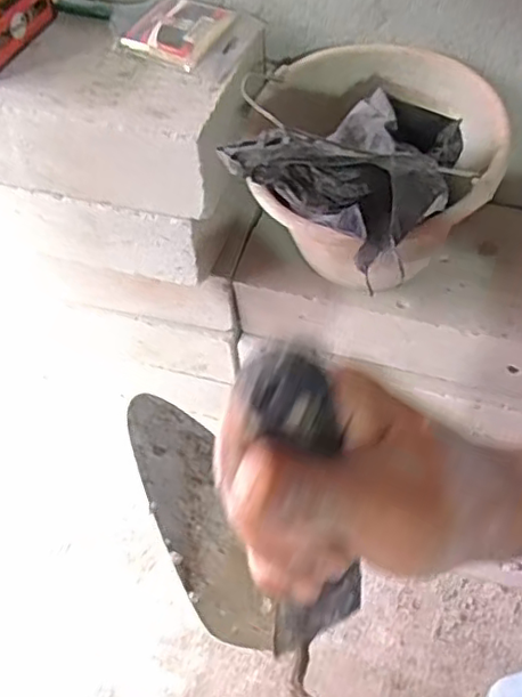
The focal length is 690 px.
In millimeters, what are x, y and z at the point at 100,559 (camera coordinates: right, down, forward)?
(-293, 386, 1268)

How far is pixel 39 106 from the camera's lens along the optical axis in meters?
0.639

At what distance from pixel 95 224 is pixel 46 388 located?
666mm

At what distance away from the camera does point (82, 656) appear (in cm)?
120.6

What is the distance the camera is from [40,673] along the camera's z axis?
1.203 meters

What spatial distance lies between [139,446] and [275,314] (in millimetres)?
427

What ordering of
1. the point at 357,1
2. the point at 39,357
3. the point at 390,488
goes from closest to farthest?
the point at 390,488, the point at 357,1, the point at 39,357

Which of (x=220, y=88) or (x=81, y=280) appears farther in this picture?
(x=81, y=280)

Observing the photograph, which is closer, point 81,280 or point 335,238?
point 335,238

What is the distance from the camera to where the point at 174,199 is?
0.671 meters

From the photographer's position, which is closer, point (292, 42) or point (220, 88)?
point (220, 88)

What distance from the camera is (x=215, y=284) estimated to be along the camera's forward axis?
79.0 centimetres

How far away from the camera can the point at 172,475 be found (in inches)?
16.11

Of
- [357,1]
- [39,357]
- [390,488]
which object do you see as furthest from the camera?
[39,357]

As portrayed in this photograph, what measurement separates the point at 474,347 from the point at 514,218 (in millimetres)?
176

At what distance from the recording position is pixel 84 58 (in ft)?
2.231

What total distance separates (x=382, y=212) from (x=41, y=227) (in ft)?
1.380

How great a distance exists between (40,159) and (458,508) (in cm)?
57.9

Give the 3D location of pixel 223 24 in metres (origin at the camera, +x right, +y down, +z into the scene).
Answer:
(-0.037, -0.320, 0.687)

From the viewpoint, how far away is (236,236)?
80.0 centimetres

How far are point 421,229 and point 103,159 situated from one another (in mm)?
303

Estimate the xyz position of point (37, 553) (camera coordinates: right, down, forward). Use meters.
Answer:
(-0.420, 0.385, 1.301)

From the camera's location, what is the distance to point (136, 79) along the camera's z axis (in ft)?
2.177
